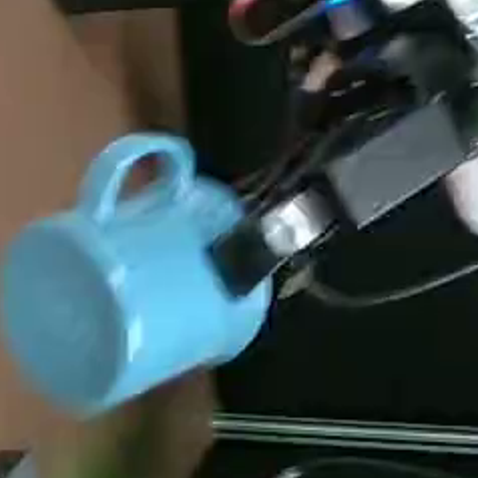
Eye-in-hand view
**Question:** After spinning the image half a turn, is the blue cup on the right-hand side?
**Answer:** yes

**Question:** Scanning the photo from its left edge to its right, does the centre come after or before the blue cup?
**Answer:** after

